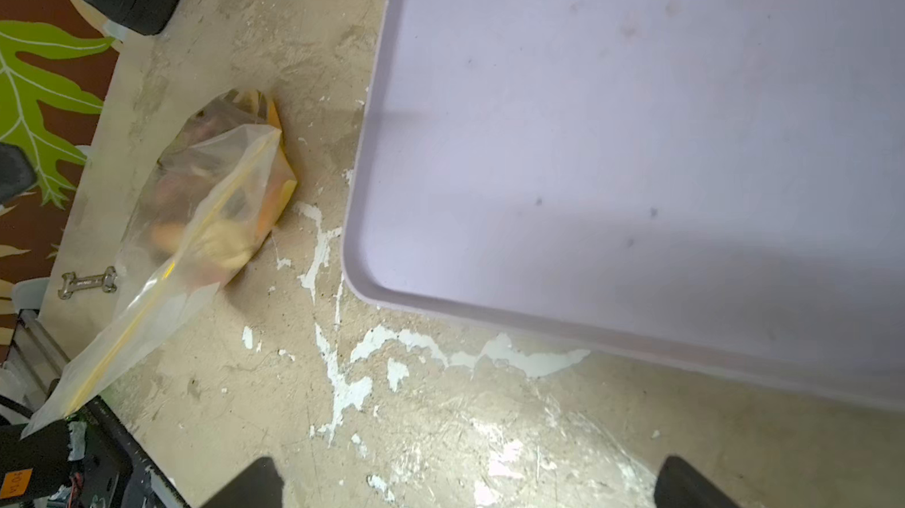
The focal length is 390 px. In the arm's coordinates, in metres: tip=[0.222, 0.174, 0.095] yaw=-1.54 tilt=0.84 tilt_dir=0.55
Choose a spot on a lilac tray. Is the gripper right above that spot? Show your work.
Lilac tray: pixel (688, 153)
Spot straight below the gripper: (564, 429)
Error right in the image ≈ 0.059 m
Error up in the image ≈ 0.105 m
Image right, in the arm's axes = (cos(yaw), sin(yaw)) = (cos(-1.54), sin(-1.54)) = (0.031, -1.000)
Image up, in the arm's axes = (-sin(yaw), cos(yaw)) = (1.000, 0.031)
Move = error right * image right + error up * image up = 0.059 * (0.031, -1.000) + 0.105 * (1.000, 0.031) = (0.107, -0.056) m
New position = tip + move = (0.222, 0.174) + (0.107, -0.056) = (0.329, 0.118) m
Distance to move = sqrt(0.107^2 + (-0.056)^2) = 0.121 m
Lined up (within 0.02 m)? 0.121 >= 0.02, so no
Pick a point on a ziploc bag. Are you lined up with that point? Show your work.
Ziploc bag: pixel (222, 160)
Spot straight below the gripper: (564, 429)
Error right in the image ≈ -0.213 m
Error up in the image ≈ 0.149 m
Image right, in the arm's axes = (cos(yaw), sin(yaw)) = (cos(-1.54), sin(-1.54)) = (0.031, -1.000)
Image up, in the arm's axes = (-sin(yaw), cos(yaw)) = (1.000, 0.031)
Move = error right * image right + error up * image up = -0.213 * (0.031, -1.000) + 0.149 * (1.000, 0.031) = (0.142, 0.218) m
New position = tip + move = (0.222, 0.174) + (0.142, 0.218) = (0.364, 0.392) m
Distance to move = sqrt(0.142^2 + 0.218^2) = 0.260 m
Lined up (within 0.02 m)? 0.260 >= 0.02, so no
